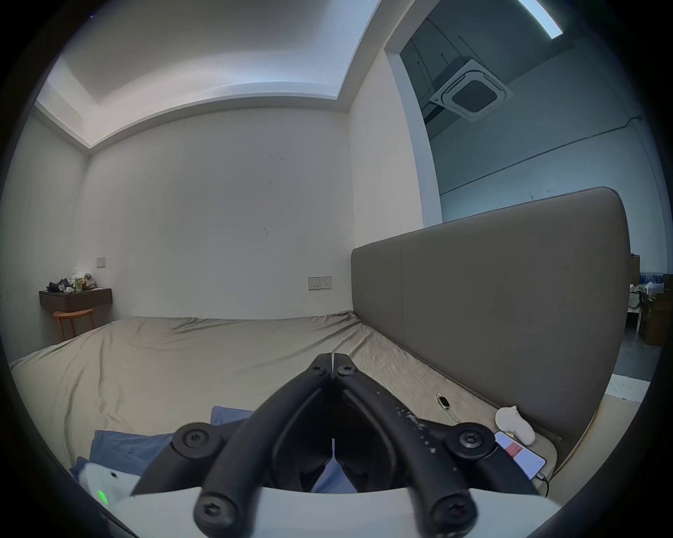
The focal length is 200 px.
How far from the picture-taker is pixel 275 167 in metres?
1.42

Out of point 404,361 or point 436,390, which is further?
point 404,361

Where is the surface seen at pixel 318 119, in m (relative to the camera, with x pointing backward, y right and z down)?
(-1.495, -0.166, -1.382)

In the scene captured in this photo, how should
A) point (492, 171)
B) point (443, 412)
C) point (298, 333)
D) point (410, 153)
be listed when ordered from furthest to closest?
point (492, 171) > point (298, 333) > point (410, 153) > point (443, 412)

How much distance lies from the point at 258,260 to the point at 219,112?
1.51 m

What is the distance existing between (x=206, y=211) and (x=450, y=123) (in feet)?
22.55

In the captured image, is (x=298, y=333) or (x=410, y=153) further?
(x=298, y=333)

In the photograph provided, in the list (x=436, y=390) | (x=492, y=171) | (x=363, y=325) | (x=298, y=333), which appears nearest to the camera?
(x=436, y=390)

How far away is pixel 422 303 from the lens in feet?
2.19

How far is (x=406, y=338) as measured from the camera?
76.7 cm

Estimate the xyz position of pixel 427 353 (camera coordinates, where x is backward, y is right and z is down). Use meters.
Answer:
(-0.632, 0.329, 0.303)

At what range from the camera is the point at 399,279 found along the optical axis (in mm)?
820

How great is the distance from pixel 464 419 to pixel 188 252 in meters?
1.80

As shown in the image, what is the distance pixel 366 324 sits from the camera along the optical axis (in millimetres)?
1220

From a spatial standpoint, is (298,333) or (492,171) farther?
(492,171)

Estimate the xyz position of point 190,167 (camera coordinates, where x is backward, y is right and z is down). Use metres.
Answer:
(-1.232, -1.228, -0.859)

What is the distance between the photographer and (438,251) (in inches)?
22.84

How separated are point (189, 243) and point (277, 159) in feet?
3.19

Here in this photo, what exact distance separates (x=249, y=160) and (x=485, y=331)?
1.79 metres

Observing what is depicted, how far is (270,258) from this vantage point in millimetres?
1417

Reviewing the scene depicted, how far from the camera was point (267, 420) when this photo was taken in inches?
2.04

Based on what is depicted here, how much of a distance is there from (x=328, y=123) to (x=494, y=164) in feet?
15.35

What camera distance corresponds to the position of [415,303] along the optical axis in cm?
70.9
